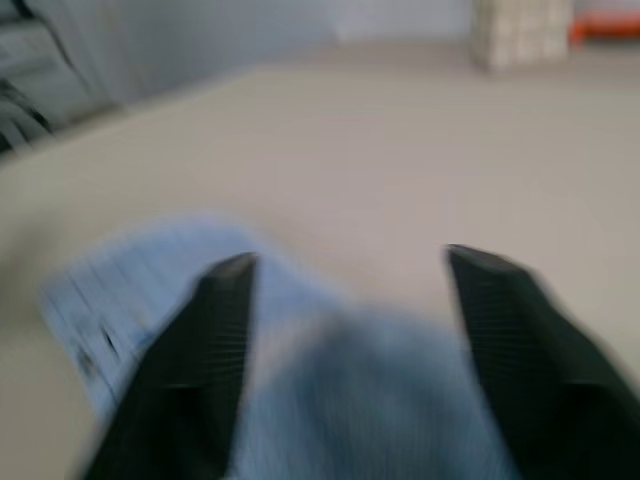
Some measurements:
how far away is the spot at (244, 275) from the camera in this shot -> About 3.5 inches
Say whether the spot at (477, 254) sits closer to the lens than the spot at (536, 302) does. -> No
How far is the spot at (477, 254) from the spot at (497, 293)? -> About 0.7 inches
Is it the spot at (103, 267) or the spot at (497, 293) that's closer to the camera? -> The spot at (497, 293)
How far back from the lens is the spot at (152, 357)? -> About 2.6 inches
